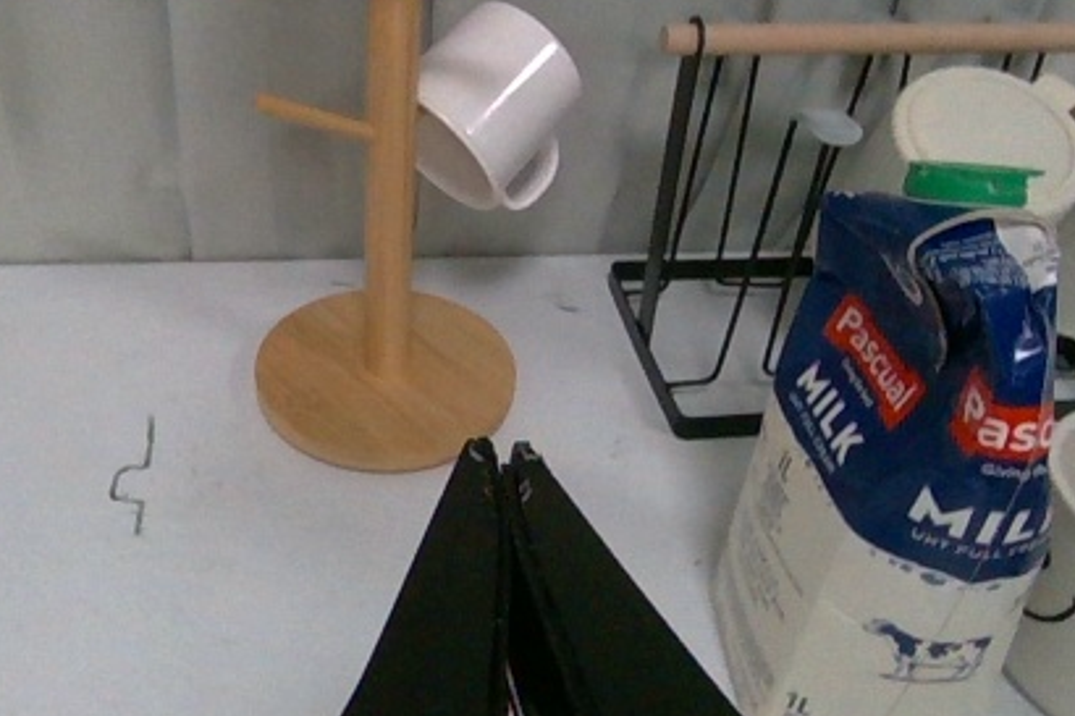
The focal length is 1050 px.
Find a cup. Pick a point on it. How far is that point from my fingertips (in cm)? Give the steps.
Where the fingertips would meet: at (474, 449), depth ≈ 10.2 cm
Cup: at (496, 82), depth ≈ 44.5 cm
Ahead = object depth - fingertip depth = 44.5 - 10.2 = 34.3 cm
Right of the fingertips ≈ 4.0 cm
Down from the fingertips ≈ -8.3 cm
Distance = √(ahead² + right² + down²) = √(34.3² + 4.0² + (-8.3)²) = 35.5 cm
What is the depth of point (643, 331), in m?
0.53
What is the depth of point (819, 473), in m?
0.31
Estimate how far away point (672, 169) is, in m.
0.48
